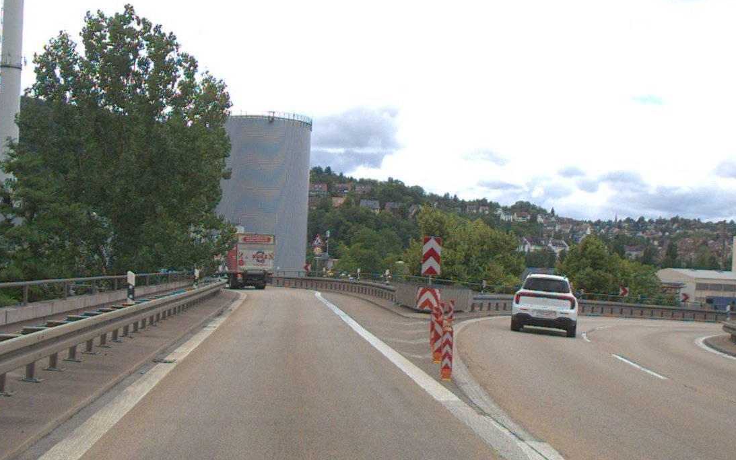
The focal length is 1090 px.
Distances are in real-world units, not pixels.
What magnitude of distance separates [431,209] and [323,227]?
11.6m

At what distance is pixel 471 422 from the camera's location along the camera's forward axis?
1086cm

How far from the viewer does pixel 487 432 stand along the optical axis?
10319 millimetres

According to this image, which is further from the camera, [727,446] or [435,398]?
[435,398]

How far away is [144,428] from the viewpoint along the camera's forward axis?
32.5 ft

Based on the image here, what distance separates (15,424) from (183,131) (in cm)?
3646

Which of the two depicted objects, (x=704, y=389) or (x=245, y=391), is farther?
(x=704, y=389)

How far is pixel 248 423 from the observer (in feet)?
34.1

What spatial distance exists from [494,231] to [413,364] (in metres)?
46.7

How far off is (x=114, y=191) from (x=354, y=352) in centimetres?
2981

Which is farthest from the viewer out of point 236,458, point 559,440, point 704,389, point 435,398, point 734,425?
point 704,389

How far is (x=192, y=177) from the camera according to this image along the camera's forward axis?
46.1m

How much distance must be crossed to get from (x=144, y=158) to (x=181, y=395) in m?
33.2

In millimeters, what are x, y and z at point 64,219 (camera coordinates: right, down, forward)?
(-12208, -402, 43124)

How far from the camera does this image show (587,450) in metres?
9.52

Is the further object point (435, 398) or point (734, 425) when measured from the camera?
point (435, 398)

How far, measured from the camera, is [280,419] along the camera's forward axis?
10730 millimetres

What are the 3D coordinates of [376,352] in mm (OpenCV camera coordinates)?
(144, 2117, 19664)

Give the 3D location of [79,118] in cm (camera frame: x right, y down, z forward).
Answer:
(-1335, -492, 4975)

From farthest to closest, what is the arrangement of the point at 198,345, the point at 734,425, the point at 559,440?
1. the point at 198,345
2. the point at 734,425
3. the point at 559,440

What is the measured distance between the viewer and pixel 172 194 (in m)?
44.0

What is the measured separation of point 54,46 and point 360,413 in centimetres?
3657

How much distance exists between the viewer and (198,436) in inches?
378
